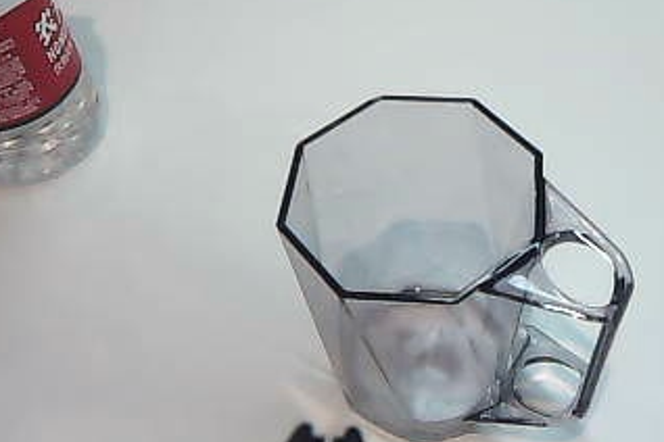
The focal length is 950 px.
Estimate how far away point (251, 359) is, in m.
0.355
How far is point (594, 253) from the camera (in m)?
0.380
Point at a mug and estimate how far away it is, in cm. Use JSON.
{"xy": [424, 228], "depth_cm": 34.0}
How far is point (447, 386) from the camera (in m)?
0.306
